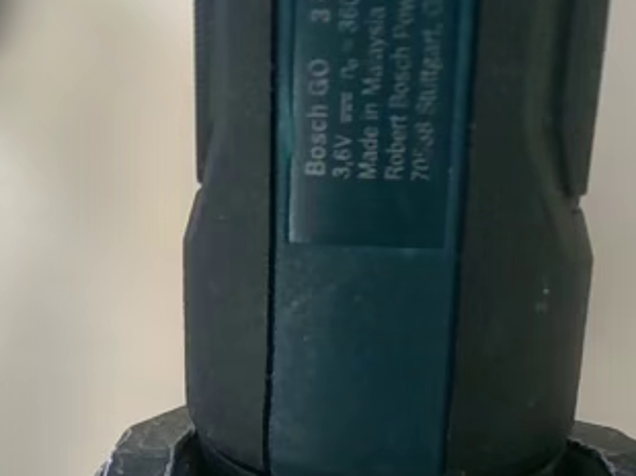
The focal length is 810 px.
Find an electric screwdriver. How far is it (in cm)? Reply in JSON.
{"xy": [405, 7], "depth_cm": 5.9}
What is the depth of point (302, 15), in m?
0.060
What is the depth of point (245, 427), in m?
0.071
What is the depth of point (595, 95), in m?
0.065
